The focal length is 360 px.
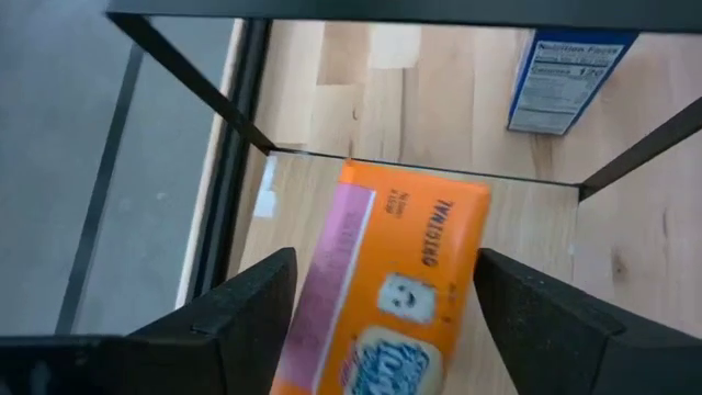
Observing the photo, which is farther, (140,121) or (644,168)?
(140,121)

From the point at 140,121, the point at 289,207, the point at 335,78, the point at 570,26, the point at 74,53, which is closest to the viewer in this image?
the point at 570,26

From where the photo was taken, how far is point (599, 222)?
23.4cm

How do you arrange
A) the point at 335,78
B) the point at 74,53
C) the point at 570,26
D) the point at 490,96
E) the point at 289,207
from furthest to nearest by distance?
the point at 74,53, the point at 335,78, the point at 490,96, the point at 289,207, the point at 570,26

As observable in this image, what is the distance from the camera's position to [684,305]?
213 millimetres

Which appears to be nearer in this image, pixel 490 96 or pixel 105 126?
pixel 490 96

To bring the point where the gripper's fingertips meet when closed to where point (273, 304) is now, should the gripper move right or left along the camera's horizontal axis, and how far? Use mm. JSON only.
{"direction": "left", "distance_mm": 29}

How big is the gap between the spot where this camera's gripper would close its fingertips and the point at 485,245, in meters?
0.12

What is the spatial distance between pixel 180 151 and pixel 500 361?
55.54 inches

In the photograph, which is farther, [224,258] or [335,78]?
[335,78]

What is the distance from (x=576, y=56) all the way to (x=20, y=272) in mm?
1897

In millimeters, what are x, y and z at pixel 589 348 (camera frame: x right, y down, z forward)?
(41, 26, 61)

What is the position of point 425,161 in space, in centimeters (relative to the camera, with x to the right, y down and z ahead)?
(5.4, -3.0, 27.0)

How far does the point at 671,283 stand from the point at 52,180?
1921 mm

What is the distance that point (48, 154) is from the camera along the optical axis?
1.51m

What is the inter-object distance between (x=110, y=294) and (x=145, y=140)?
595 millimetres

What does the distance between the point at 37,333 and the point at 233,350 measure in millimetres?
1742

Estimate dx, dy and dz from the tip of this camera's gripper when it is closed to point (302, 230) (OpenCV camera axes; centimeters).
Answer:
(-4.4, 0.0, 12.0)

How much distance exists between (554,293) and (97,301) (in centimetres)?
158.1

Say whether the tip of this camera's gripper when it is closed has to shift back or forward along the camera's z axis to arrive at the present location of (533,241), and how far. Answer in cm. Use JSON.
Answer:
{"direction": "forward", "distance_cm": 8.9}

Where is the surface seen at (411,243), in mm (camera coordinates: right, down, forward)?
(15, 11, 90)

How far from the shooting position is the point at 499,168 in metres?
0.26

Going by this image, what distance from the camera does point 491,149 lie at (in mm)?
262

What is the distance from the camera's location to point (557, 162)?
24.9 centimetres

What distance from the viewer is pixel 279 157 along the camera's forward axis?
0.805 feet

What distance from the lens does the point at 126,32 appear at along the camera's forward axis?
0.434ft

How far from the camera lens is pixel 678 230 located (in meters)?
0.22
